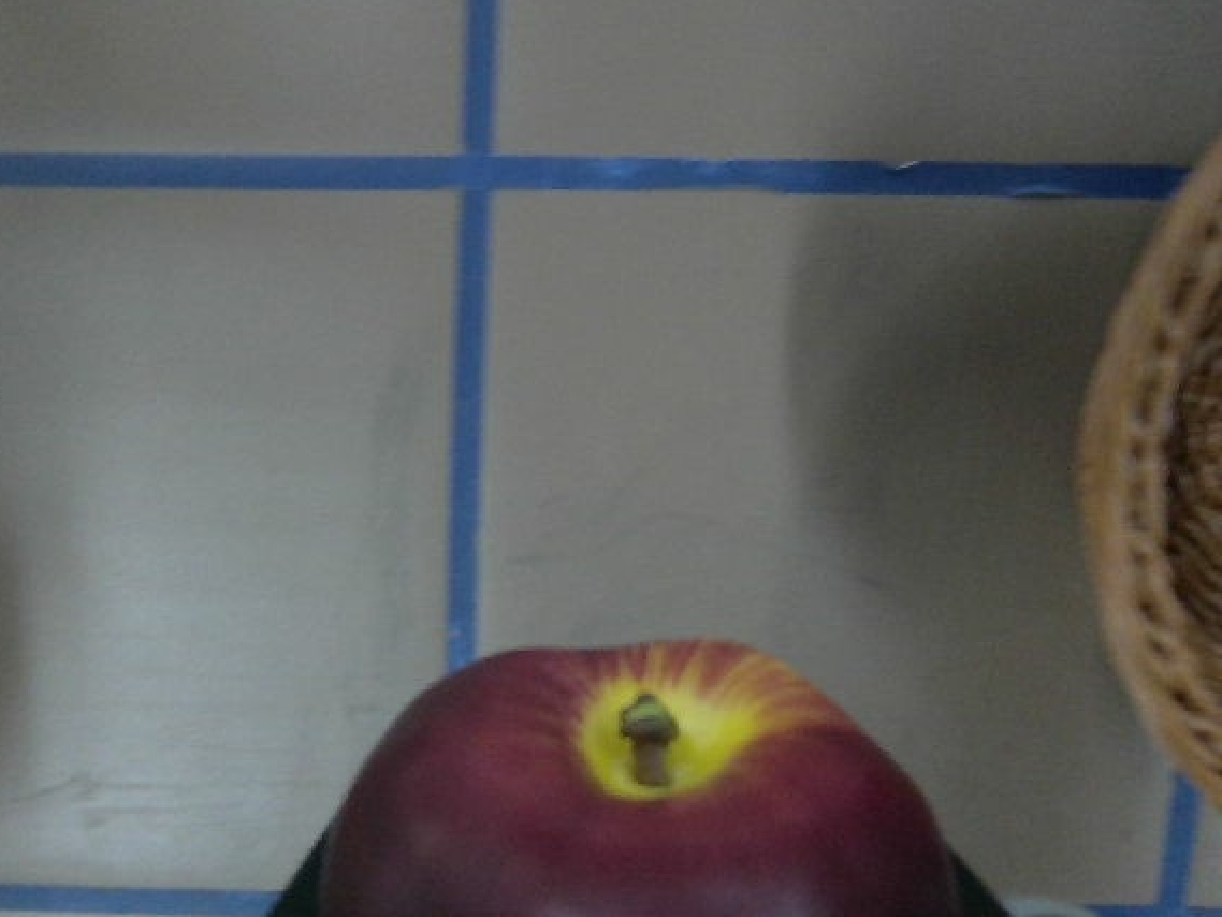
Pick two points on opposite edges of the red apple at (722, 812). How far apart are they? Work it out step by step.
Real size ≈ 7.2 cm
Endpoints: (340, 812), (930, 812)
Size in the image = 930 − 340 = 590 px
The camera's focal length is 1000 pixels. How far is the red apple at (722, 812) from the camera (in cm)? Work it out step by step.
Depth = focal length × real size ÷ size in the image = 1000 × 7.2 ÷ 590 = 12.2 cm
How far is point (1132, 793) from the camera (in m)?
0.324
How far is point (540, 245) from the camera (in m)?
0.302
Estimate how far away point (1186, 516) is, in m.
0.303
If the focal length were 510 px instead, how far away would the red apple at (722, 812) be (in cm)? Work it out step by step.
Depth = focal length × real size ÷ size in the image = 510 × 7.2 ÷ 590 = 6.2 cm
